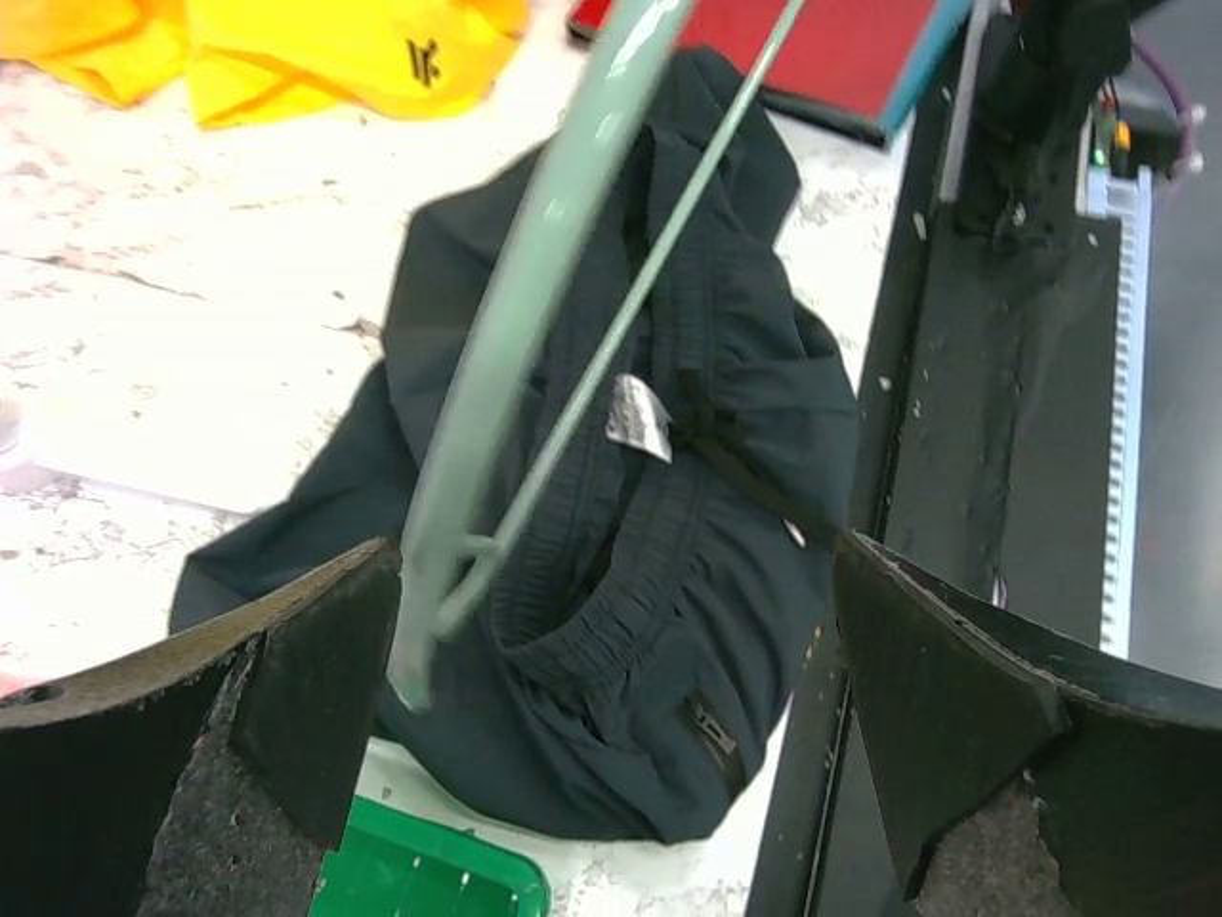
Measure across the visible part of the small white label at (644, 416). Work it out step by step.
True size ≈ 3.4 cm
Endpoints: (632, 448), (654, 391)
Size in pixels = √((654 - 632)² + (448 - 391)²) = 61 px
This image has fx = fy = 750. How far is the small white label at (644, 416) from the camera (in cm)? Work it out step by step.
Depth = focal length × true size / size in pixels = 750 × 3.4 / 61 = 41.8 cm
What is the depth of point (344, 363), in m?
0.47
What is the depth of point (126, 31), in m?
0.59
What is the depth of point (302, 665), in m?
0.10
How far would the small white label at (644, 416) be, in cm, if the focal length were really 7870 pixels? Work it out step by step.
Depth = focal length × true size / size in pixels = 7870 × 3.4 / 61 = 438.7 cm
